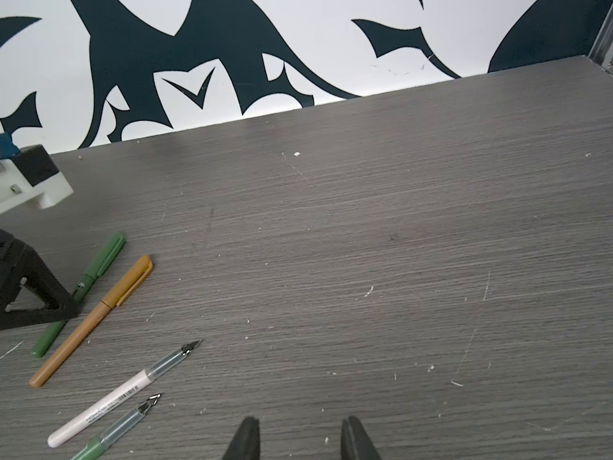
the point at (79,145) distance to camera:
57 centimeters
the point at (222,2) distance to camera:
43 centimeters
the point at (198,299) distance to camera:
29 centimeters
